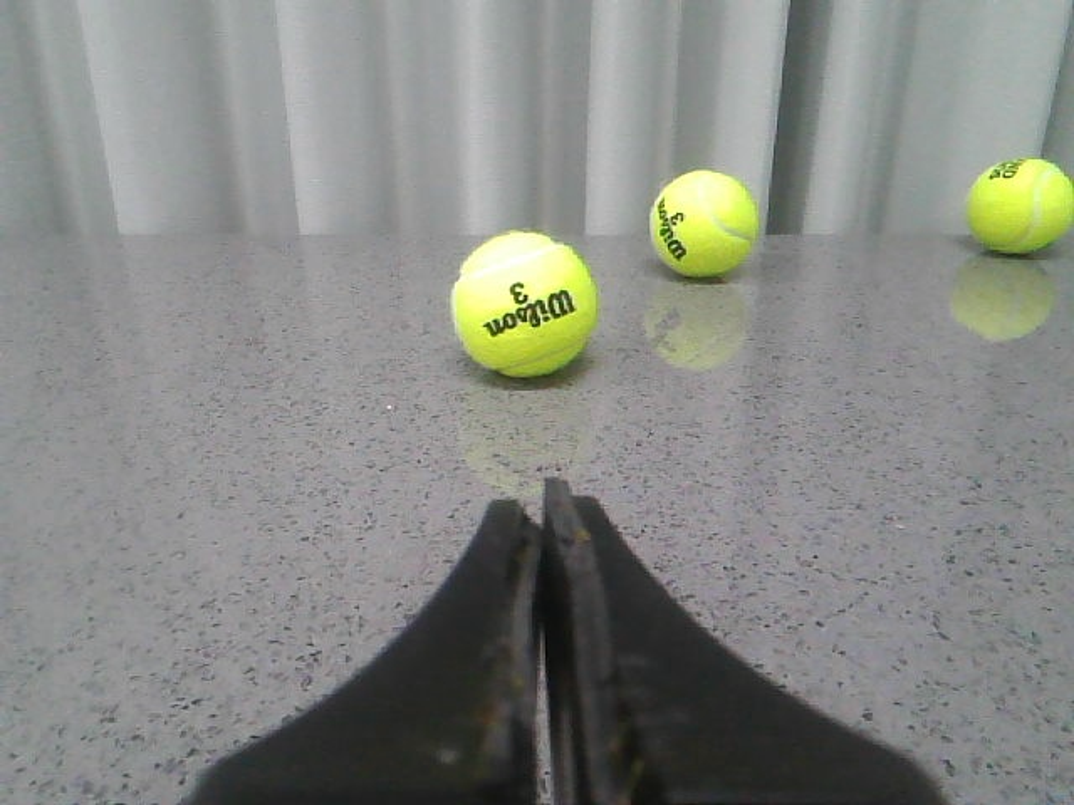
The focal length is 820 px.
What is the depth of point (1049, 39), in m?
0.593
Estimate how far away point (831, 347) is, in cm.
41.2
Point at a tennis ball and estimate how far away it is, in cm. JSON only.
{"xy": [524, 302], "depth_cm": 34.8}
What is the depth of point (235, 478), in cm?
30.2
